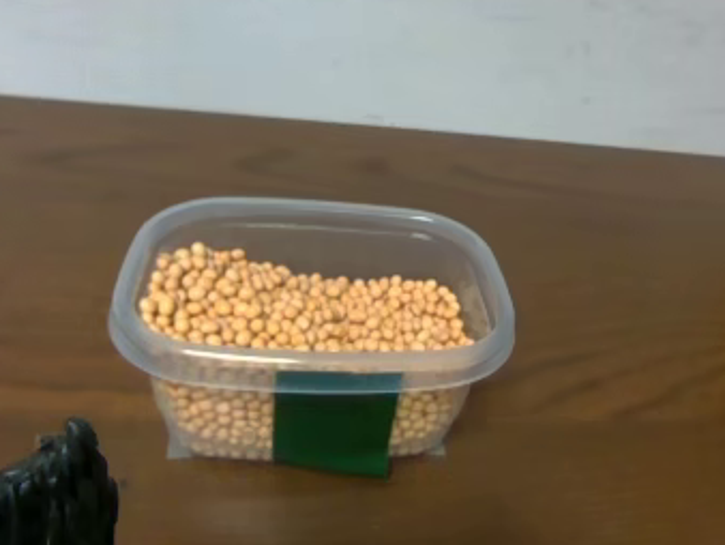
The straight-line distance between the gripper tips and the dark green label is 19.5 cm.
